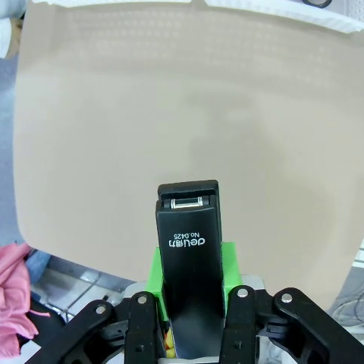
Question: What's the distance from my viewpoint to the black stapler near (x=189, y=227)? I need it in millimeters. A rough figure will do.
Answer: 119

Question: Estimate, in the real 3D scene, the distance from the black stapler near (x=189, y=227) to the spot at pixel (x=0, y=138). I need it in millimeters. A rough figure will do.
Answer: 1835

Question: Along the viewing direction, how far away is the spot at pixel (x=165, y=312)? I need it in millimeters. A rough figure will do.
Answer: 117

